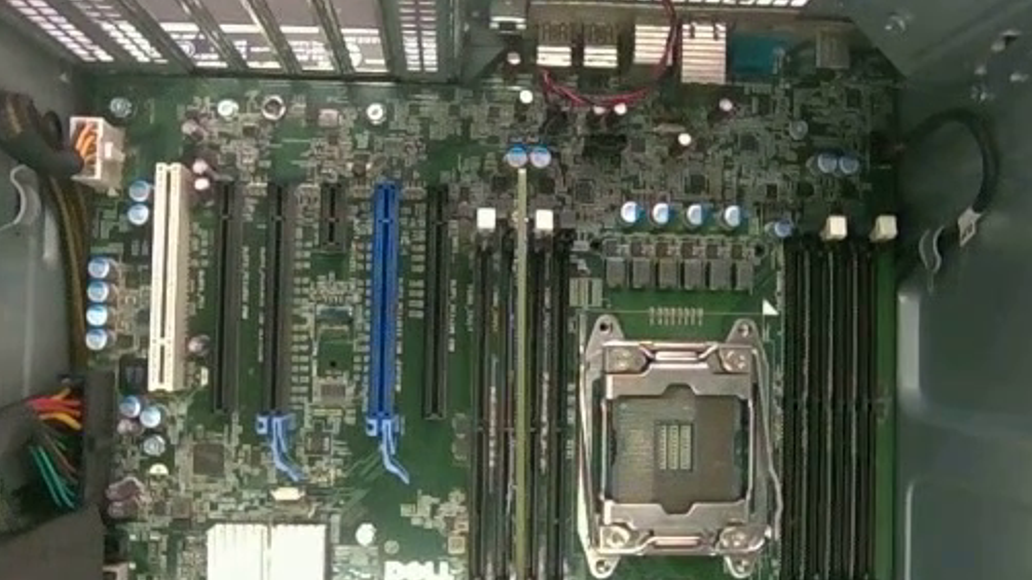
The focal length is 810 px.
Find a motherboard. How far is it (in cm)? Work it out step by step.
Pixel: (447, 344)
Edge pixels: (119, 418), (890, 403)
Apparent span = sqrt((890 - 119)**2 + (418 - 403)**2) = 771 px
Actual span ~ 30.4 cm
Depth = focal length * actual span / apparent span = 810 * 30.4 / 771 = 31.9 cm
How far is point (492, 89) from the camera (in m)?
0.324
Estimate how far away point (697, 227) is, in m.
0.324
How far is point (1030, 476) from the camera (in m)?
0.253
